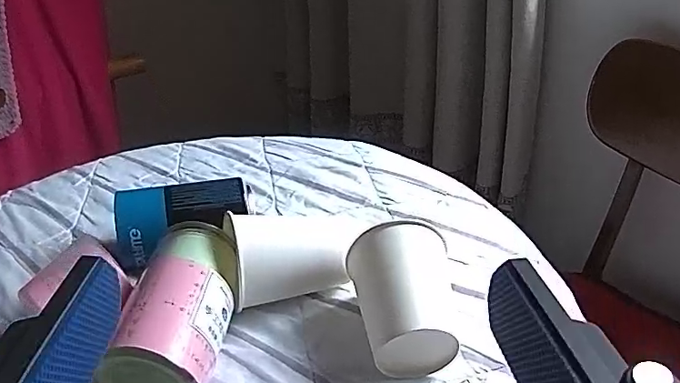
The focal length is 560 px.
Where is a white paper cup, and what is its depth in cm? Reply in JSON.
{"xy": [395, 261], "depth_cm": 34.5}
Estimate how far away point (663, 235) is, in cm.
74.9
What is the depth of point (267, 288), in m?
0.375
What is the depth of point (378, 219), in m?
0.493
